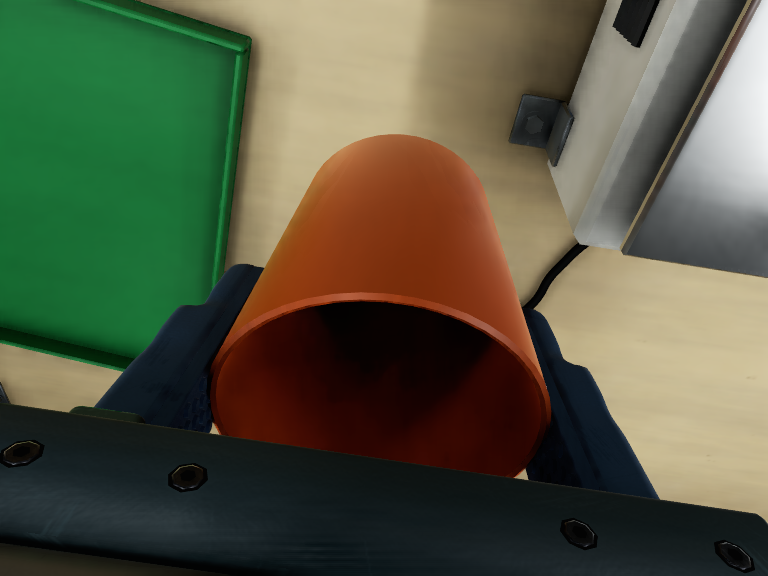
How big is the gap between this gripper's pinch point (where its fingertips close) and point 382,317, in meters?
0.025

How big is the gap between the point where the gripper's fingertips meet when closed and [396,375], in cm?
2.1

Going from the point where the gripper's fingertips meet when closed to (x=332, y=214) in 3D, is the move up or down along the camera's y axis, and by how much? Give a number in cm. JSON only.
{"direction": "up", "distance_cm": 2.5}

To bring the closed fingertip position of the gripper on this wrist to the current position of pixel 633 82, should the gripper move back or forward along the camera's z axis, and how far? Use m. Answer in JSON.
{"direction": "forward", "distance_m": 0.047}

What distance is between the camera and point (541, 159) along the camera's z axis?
1.023ft

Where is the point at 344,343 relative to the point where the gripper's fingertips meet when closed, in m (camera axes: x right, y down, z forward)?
(-0.013, 0.010, 0.011)

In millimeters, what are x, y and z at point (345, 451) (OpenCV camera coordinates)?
(-11, 45, 149)

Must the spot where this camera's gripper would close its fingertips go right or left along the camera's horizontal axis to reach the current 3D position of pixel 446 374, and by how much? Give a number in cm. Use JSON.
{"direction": "right", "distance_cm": 1.9}

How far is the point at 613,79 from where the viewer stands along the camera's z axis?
0.230 metres

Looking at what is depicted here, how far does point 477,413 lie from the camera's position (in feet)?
0.477

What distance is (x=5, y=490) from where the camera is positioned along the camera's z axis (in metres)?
0.062

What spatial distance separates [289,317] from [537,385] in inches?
3.18

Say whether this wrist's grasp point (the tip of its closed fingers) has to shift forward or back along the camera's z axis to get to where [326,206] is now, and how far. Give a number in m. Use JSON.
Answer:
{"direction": "back", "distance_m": 0.035}

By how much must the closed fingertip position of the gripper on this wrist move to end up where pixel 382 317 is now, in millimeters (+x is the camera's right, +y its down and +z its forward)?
(-1, 2, 25)

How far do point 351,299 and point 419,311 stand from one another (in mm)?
96

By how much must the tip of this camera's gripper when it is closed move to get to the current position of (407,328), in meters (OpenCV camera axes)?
(0.008, 0.006, 0.020)

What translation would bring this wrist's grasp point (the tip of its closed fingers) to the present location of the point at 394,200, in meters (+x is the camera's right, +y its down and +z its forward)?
(0.002, -0.029, -0.039)

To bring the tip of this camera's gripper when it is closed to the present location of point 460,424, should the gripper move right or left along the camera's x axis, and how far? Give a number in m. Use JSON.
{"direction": "right", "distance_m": 0.021}

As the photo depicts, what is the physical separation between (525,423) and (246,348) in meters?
0.069

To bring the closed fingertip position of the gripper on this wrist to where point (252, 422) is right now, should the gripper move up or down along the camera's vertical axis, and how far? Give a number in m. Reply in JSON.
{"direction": "down", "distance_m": 0.025}
